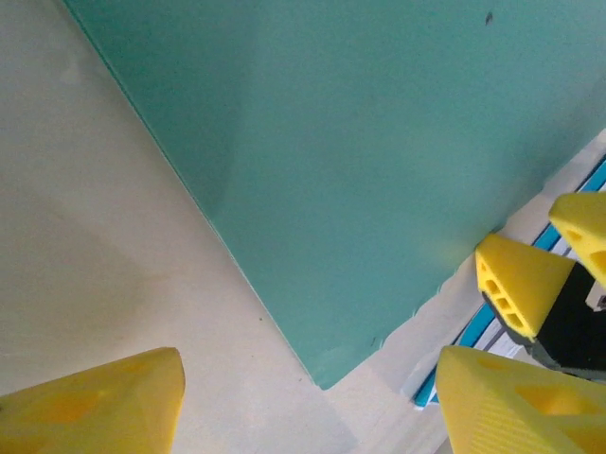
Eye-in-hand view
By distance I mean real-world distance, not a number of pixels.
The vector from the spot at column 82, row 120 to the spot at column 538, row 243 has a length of 350 millimeters.
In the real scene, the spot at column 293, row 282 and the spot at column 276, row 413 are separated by 85 millimeters, point to point.
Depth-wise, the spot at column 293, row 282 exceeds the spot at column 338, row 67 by 34 millimeters.
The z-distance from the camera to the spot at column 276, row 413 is 176 millimeters.
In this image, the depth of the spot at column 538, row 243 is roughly 317 millimeters.
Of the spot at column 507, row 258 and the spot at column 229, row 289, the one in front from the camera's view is the spot at column 229, row 289.
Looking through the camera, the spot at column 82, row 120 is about 66 millimeters away.
